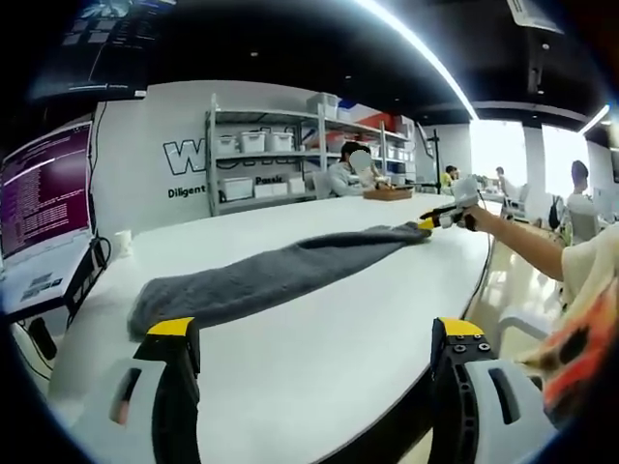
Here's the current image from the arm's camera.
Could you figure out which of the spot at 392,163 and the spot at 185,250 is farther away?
spot at 392,163

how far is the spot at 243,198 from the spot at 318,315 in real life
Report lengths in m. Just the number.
2.37

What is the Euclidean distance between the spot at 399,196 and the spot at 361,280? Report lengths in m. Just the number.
1.20

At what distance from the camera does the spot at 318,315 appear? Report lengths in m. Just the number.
0.26

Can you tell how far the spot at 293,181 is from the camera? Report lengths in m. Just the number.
2.80

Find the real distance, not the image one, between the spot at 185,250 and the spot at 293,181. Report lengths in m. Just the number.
2.40

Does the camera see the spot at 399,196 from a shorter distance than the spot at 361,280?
no

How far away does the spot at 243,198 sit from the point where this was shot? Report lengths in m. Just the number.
2.40

